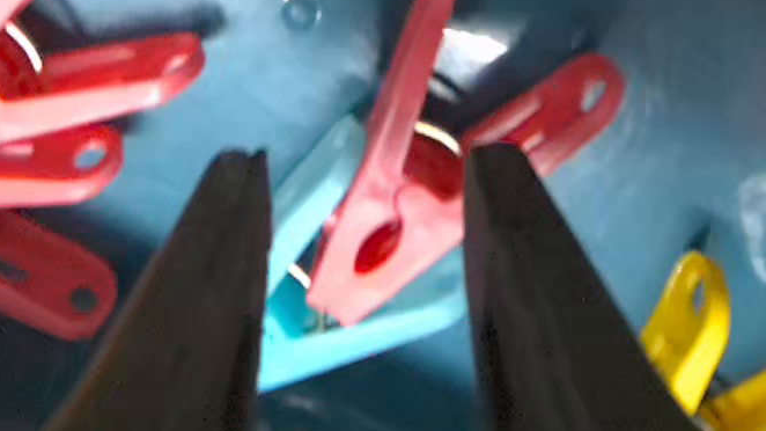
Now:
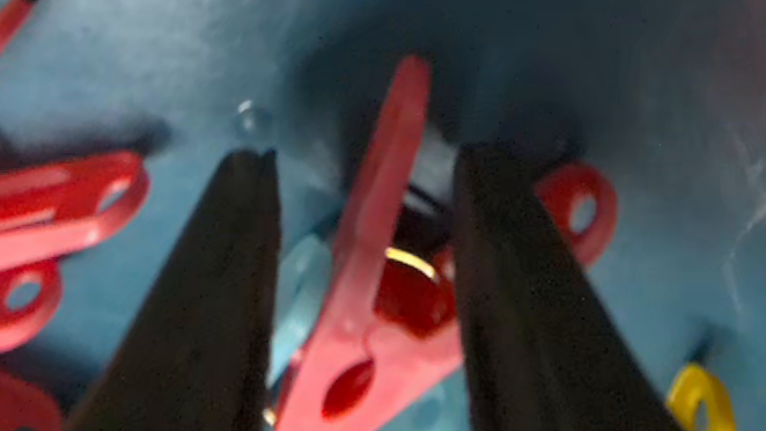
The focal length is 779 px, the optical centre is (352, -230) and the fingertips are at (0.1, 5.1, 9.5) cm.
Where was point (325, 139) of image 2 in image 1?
[363, 29]
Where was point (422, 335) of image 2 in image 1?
[445, 198]
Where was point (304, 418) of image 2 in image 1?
[338, 275]
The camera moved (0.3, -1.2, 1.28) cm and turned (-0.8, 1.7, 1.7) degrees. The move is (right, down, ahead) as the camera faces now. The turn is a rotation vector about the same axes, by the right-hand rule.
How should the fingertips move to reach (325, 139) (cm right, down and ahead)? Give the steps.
Same point in image 1: (363, 29)
Lens distortion: small
With the camera's turn undone = (363, 29) rotated by (0.8, -1.7, -1.7) degrees = (347, 17)
Shift in y = 17 − 139 = -122 px
Pixels from centre = 17 − (-230) = 247 px
Depth = (focal length × move down − pixels from centre × move ahead) ÷ shift = (779 × (-1.2) − 247 × 1.28) ÷ (-122) = (-934.8 − 316.16) ÷ (-122) = -1250.96 ÷ (-122) = 10.3 cm
Right of the camera ≈ -0.4 cm
Down from the camera ≈ 4.5 cm
Offset = (right, down, depth) − fingertips = (-0.4, 4.5, 10.3) − (0.1, 5.1, 9.5) = (-0.5, -0.6, 0.8) cm
Is that point where the fingertips would close? maybe
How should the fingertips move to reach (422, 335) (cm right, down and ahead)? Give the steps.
Same point in image 1: (445, 198)
Lens distortion: small
With the camera's turn undone = (445, 198) rotated by (0.8, -1.7, -1.7) degrees = (433, 180)
Shift in y = 180 − 335 = -155 px
Pixels from centre = 180 − (-230) = 410 px
Depth = (focal length × move down − pixels from centre × move ahead) ÷ shift = (779 × (-1.2) − 410 × 1.28) ÷ (-155) = (-934.8 − 524.8) ÷ (-155) = -1459.6 ÷ (-155) = 9.4 cm
Right of the camera ≈ 0.9 cm
Down from the camera ≈ 6.4 cm
Offset = (right, down, depth) − fingertips = (0.9, 6.4, 9.4) − (0.1, 5.1, 9.5) = (0.8, 1.3, -0.1) cm
Is that point where the fingertips would close? maybe
